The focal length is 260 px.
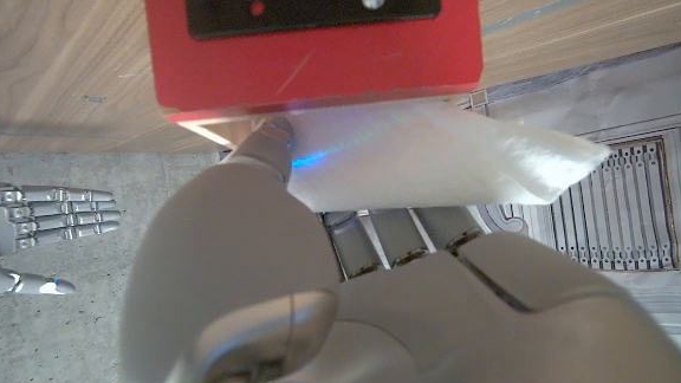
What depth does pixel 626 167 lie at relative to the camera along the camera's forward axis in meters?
0.430

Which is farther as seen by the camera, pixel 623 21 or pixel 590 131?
pixel 590 131

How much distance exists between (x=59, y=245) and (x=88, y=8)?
0.696 metres

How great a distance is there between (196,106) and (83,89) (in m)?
0.302

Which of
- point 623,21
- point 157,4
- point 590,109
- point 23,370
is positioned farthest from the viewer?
point 23,370

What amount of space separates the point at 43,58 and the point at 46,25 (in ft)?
0.198

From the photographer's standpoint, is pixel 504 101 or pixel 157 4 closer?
pixel 157 4

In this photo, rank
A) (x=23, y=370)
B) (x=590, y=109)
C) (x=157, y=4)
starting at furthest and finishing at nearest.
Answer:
(x=23, y=370) > (x=590, y=109) > (x=157, y=4)

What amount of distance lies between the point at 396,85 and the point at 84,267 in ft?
2.848

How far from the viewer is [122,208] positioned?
0.694 m

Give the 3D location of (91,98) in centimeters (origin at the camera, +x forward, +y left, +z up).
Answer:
(30.7, 29.8, 10.2)

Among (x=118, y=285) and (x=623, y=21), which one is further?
(x=118, y=285)

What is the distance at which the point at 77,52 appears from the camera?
212 mm

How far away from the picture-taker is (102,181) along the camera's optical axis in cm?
66.4

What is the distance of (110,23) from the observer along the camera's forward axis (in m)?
0.183

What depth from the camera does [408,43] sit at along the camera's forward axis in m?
0.094

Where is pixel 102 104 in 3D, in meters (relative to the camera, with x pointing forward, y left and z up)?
(0.331, 0.307, 0.102)

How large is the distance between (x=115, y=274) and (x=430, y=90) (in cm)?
88.5

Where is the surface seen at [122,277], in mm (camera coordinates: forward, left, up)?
(680, 590, -214)

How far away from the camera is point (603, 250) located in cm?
44.9

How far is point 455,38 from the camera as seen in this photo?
95 millimetres

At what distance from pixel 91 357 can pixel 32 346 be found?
116 millimetres

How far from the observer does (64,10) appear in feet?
0.541
